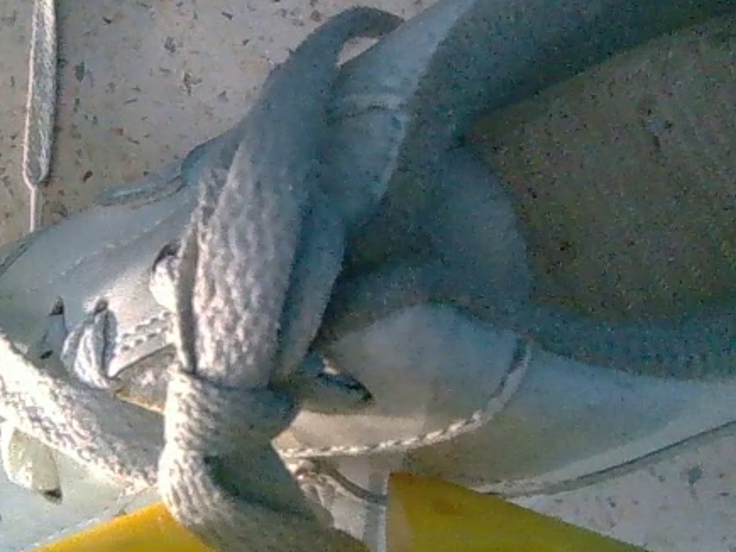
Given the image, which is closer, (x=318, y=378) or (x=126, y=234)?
(x=318, y=378)

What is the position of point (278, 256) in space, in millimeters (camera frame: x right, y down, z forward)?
(-9, -2, 63)

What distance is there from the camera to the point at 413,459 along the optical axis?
88 millimetres

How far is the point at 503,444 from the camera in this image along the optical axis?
0.081m

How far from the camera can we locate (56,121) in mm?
177

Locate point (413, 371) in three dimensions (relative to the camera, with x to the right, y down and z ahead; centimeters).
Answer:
(0.5, 1.0, 7.1)

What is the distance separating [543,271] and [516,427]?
8.4 cm

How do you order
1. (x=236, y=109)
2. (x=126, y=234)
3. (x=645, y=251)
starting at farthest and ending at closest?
1. (x=236, y=109)
2. (x=645, y=251)
3. (x=126, y=234)

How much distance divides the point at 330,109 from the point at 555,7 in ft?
0.110

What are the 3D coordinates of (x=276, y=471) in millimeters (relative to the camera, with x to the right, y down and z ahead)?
(-9, 20, 68)

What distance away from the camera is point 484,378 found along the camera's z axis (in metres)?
0.073

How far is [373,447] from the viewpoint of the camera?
7.9 cm

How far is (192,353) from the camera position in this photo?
0.208ft

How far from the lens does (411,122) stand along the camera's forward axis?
74mm

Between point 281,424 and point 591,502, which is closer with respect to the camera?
point 281,424

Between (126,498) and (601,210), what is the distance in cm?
11.6

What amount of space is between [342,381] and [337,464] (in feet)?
0.084

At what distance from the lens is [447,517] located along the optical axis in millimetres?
77

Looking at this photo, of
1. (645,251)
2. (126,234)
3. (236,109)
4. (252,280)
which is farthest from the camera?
(236,109)

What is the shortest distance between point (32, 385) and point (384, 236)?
49 millimetres

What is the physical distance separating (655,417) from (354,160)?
0.046m

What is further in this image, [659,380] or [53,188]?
[53,188]

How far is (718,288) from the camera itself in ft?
0.496
